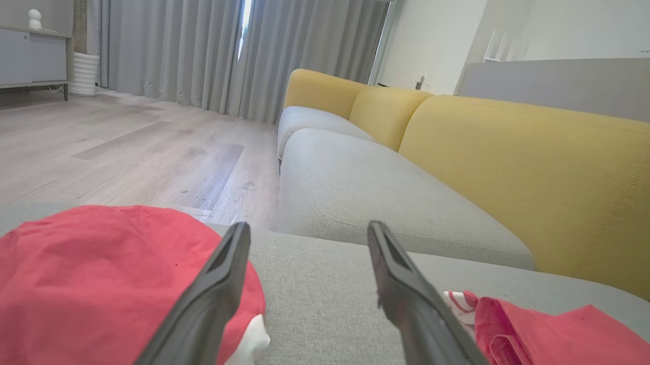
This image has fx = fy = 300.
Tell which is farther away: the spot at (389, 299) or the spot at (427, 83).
the spot at (427, 83)

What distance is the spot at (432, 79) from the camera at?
2.14 m

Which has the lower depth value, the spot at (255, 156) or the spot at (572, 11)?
the spot at (572, 11)

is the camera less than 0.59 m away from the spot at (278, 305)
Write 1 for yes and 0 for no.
1

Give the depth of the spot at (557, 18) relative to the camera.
1.59 m

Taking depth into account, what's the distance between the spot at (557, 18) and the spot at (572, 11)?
0.08 m

